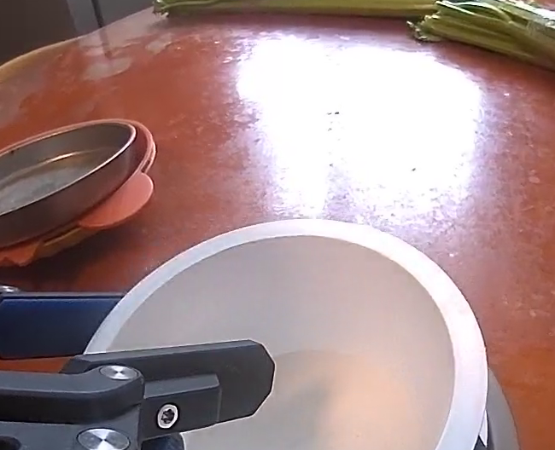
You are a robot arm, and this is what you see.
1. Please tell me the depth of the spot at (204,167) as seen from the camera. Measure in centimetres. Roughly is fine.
35 cm
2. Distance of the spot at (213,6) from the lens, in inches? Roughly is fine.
25 in
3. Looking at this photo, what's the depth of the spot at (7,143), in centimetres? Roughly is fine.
44 cm
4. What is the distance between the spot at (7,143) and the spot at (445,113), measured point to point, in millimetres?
378 mm
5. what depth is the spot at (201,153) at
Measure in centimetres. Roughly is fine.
36 cm
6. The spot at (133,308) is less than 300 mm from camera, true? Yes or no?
yes
